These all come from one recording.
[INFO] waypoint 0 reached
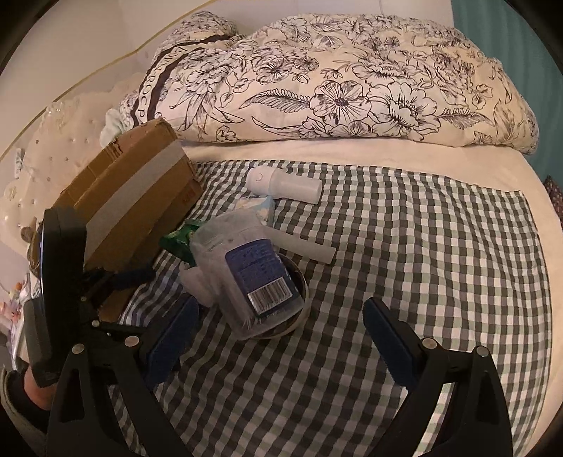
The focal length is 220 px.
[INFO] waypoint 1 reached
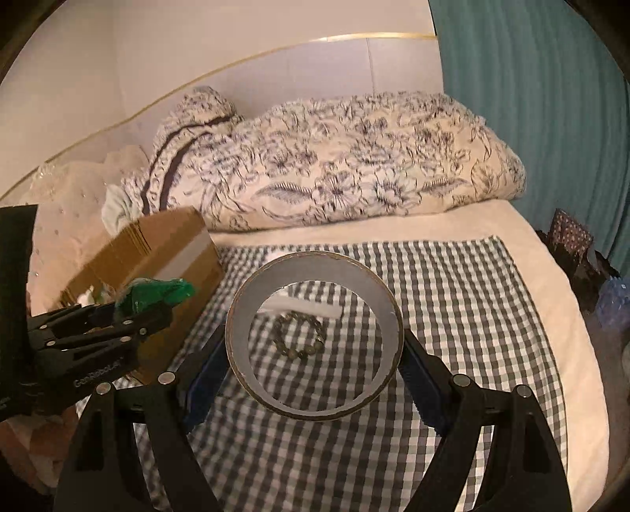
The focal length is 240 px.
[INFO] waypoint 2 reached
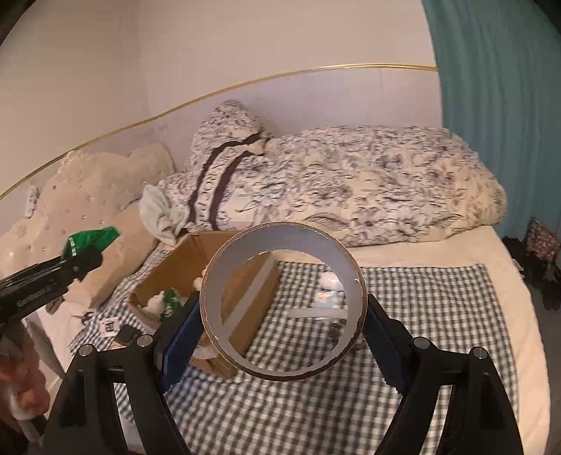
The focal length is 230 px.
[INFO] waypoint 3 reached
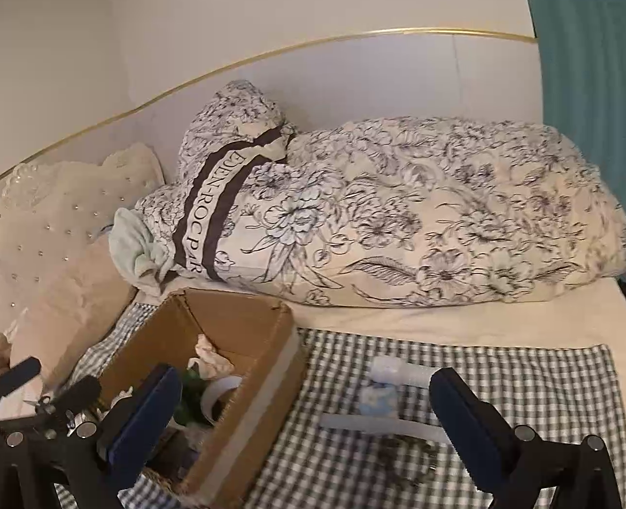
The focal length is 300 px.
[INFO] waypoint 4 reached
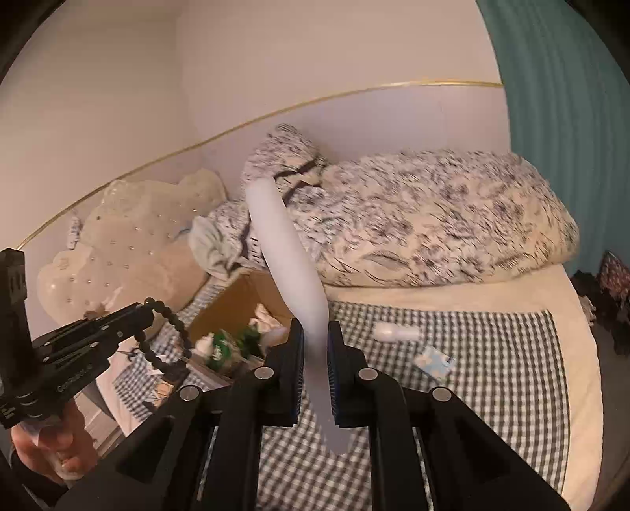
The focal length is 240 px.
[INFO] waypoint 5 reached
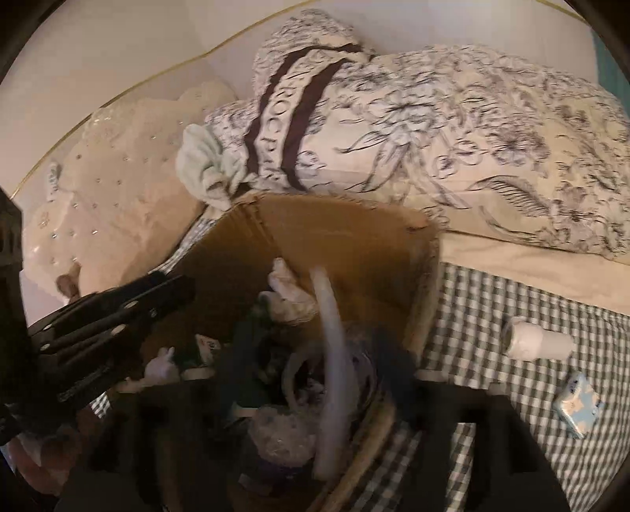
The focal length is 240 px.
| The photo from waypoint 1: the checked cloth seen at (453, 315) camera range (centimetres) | 28.7 |
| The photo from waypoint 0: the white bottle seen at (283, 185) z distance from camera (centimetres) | 26.9 |
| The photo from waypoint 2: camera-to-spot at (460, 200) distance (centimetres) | 51.8 |
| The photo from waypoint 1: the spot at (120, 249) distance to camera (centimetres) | 40.1 |
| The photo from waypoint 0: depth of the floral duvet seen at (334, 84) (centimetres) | 30.1 |
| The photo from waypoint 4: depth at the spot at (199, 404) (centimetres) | 6.0 |
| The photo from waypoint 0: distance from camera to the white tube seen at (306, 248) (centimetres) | 22.9 |
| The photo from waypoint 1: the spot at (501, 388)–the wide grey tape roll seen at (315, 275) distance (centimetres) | 25.7 |
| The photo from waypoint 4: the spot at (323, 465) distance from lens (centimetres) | 29.2 |
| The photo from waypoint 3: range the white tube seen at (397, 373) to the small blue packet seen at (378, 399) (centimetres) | 4.7 |
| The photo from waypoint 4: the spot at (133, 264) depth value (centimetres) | 118.3 |
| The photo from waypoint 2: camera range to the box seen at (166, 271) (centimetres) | 48.1 |
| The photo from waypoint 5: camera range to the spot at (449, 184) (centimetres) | 27.4 |
